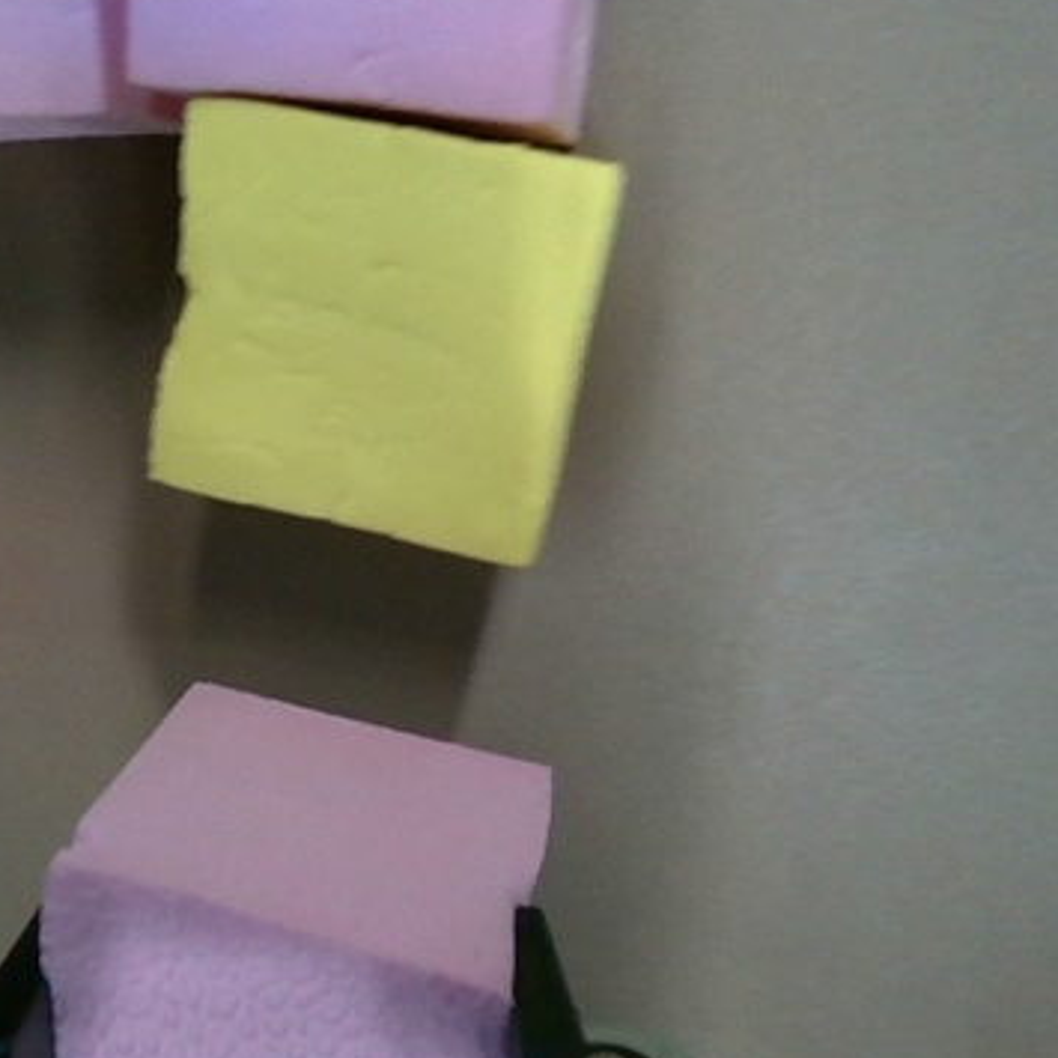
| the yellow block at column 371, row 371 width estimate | 5.8 cm |
